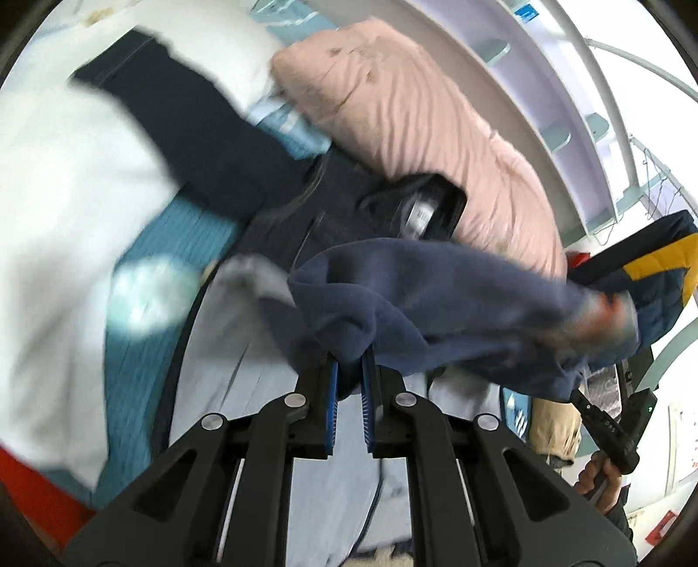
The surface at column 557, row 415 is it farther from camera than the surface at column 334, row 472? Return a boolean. true
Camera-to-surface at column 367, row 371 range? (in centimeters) 9.1
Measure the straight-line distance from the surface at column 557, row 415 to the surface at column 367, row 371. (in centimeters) 69.0
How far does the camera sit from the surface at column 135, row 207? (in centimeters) 17.3
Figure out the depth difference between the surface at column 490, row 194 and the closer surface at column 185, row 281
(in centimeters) 27.7
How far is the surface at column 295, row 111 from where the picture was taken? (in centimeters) 39.4
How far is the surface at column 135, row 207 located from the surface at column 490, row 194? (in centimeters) 58.7
